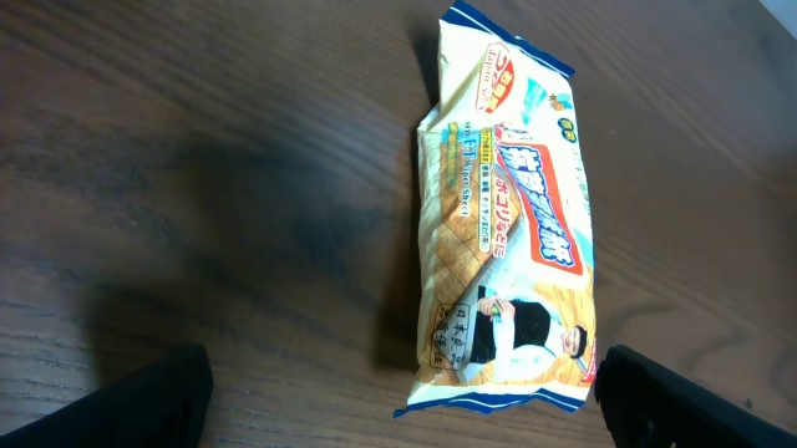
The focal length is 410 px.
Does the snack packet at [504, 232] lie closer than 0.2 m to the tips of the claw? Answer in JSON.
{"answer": true}

